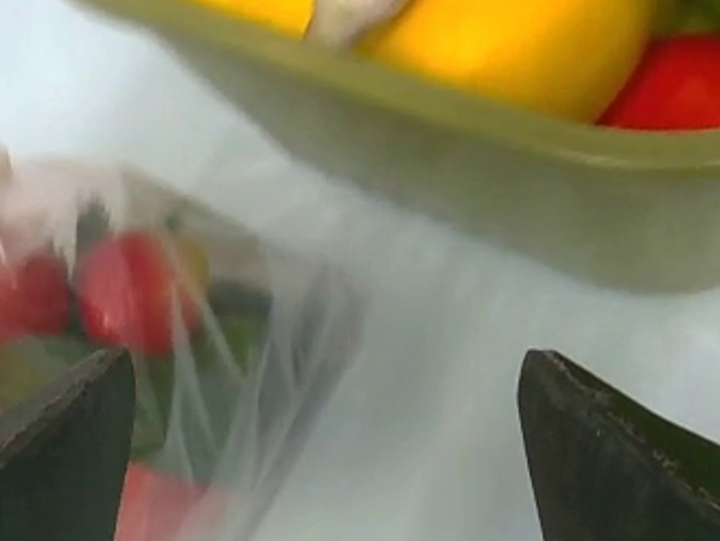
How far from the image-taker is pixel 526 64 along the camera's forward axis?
0.23m

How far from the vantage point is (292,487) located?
1.159 ft

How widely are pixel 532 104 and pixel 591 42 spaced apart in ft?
0.07

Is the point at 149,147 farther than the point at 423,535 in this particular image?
Yes

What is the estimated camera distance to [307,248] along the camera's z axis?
39.1 cm

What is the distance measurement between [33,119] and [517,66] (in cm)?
34.5

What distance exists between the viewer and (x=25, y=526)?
9.5cm

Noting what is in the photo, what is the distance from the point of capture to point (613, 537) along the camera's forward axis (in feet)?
0.33

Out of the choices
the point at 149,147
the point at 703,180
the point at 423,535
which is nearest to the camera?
the point at 703,180

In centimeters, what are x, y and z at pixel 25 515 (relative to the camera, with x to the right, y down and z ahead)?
(-3.8, 2.8, 9.5)

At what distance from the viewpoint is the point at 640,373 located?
32.7 cm

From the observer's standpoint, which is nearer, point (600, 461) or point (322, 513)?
point (600, 461)

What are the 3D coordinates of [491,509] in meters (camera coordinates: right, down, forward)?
(0.050, 0.091, 0.326)

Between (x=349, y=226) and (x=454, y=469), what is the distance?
0.393 feet

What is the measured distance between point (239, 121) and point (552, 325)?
19.1 cm

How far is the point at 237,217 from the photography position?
412 millimetres

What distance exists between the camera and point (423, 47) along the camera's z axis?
0.23m
